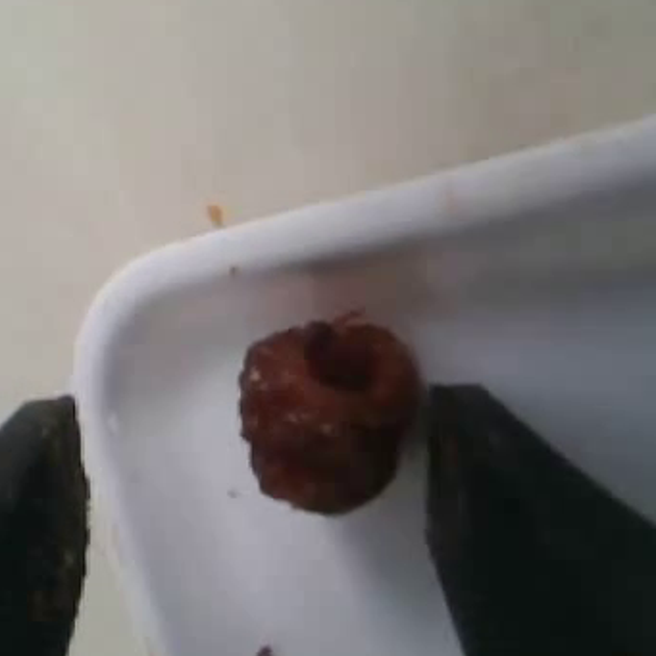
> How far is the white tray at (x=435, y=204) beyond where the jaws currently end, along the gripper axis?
0.4 inches
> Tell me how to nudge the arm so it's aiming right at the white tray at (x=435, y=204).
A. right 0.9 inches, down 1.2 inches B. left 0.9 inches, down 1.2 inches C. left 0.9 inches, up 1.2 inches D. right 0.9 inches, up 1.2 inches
D
